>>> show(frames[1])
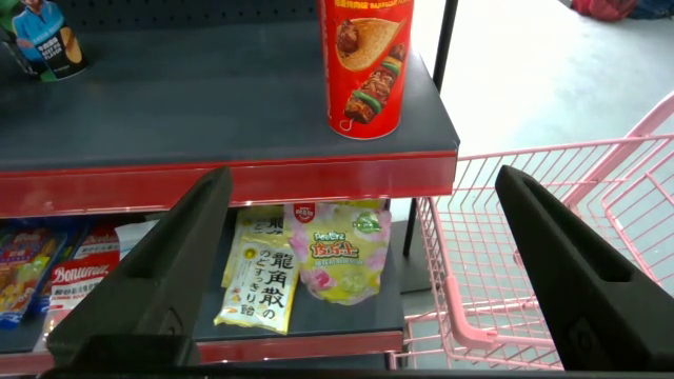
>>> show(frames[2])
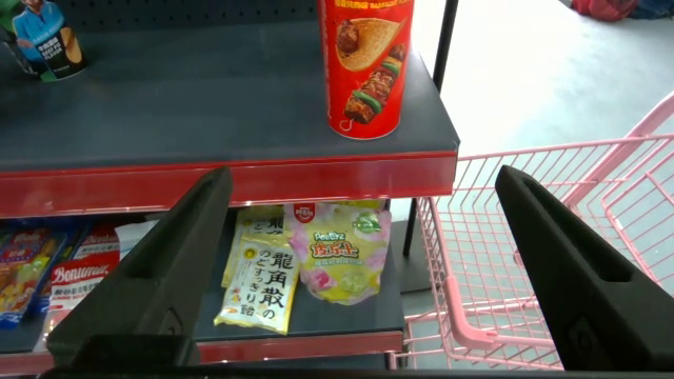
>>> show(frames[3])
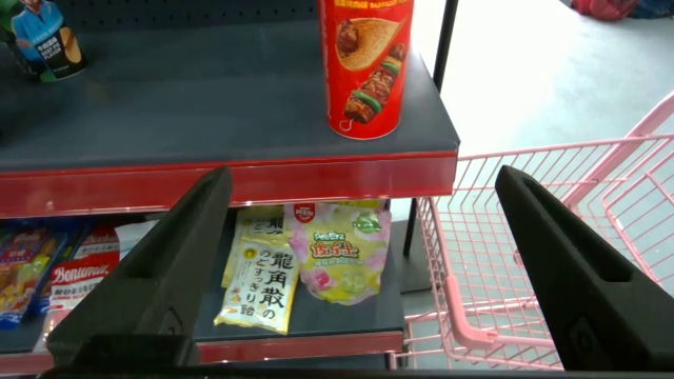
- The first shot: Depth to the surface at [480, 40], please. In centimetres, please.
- 241.0 centimeters
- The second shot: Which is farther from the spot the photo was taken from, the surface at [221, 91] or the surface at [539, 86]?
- The surface at [539, 86]
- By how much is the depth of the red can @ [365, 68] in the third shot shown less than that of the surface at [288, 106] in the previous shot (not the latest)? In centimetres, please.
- 8.9 centimeters
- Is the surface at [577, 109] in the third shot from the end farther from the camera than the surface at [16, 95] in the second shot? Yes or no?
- Yes
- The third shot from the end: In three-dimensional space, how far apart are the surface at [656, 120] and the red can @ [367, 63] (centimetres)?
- 62.7 centimeters
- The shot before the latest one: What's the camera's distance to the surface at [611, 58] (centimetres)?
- 225.6 centimeters
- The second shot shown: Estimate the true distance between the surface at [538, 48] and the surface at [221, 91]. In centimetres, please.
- 265.2 centimeters
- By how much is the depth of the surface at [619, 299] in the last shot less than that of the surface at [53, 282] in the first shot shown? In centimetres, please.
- 55.6 centimeters
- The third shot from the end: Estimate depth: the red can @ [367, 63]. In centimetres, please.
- 24.4 centimeters
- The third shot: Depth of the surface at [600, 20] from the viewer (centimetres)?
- 256.0 centimeters
